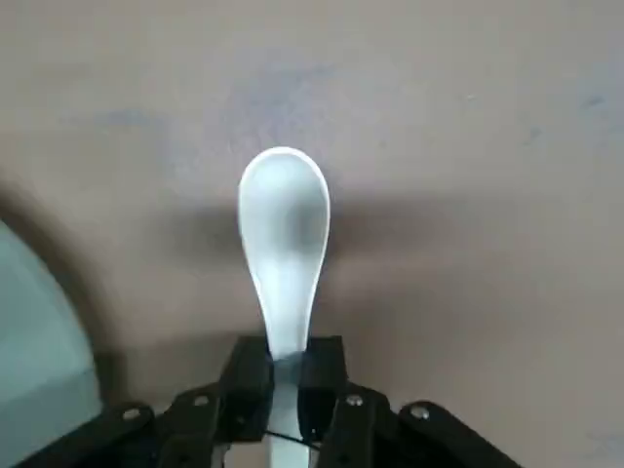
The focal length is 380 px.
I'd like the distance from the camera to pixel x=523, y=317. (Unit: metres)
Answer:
0.198 metres
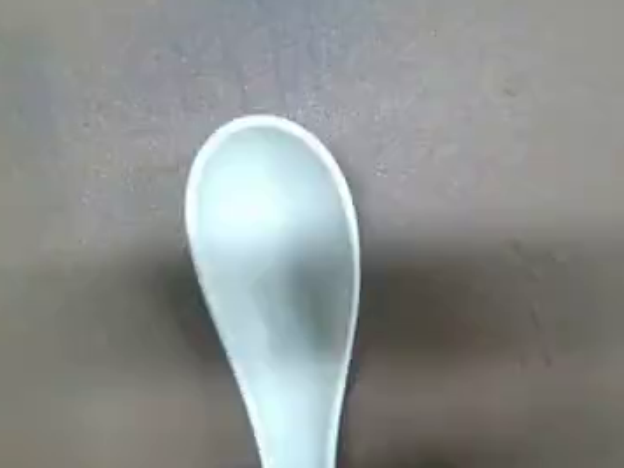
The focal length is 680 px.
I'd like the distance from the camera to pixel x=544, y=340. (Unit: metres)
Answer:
0.153 metres
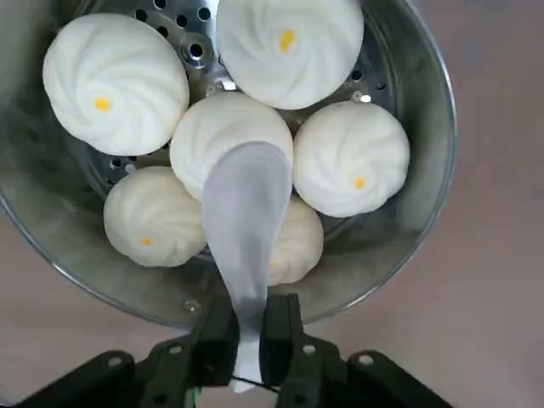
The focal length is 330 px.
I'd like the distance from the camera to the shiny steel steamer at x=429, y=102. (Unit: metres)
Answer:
0.173 metres
